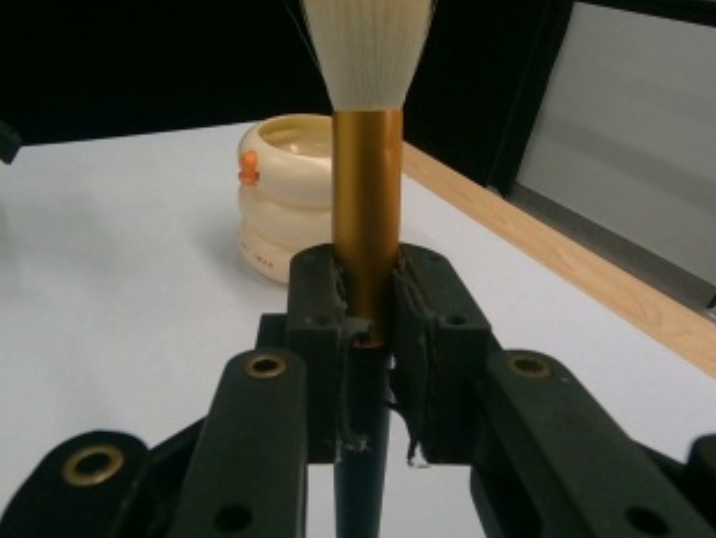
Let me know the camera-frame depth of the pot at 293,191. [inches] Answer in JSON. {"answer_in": 12.4}
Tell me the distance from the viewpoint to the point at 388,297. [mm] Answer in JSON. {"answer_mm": 98}
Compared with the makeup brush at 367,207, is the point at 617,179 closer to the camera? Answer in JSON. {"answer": false}
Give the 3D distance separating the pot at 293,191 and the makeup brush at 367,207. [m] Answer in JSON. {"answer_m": 0.230}
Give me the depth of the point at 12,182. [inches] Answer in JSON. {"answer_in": 16.8}
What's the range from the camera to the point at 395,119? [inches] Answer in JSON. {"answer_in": 3.5}
